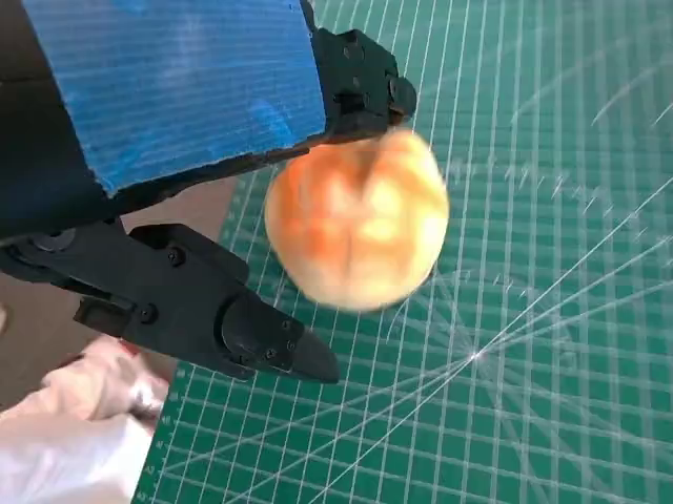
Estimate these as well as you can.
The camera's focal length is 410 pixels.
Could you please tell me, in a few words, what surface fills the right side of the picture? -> A green cutting mat with white lines
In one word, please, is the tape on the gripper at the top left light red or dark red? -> Blue
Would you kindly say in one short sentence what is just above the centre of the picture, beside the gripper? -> It is a blurry, rounded object in orange and pale yellow.
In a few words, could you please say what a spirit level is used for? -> Checking whether a surface is level
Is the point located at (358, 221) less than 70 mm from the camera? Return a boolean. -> false
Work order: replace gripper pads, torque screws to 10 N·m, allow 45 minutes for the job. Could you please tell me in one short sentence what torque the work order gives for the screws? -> The screws should be torqued to 10 N·m.
